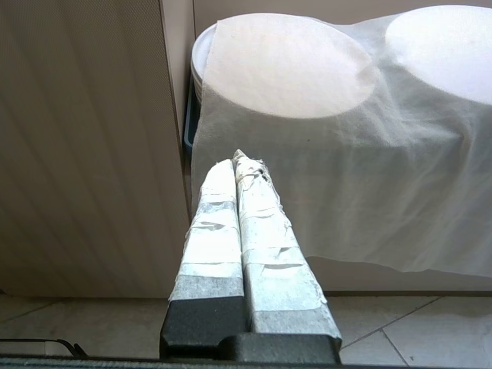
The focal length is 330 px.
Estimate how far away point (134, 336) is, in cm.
67.9
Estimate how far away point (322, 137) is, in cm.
36.1
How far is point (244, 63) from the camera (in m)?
0.41
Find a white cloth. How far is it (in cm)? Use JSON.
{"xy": [339, 179], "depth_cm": 39.6}
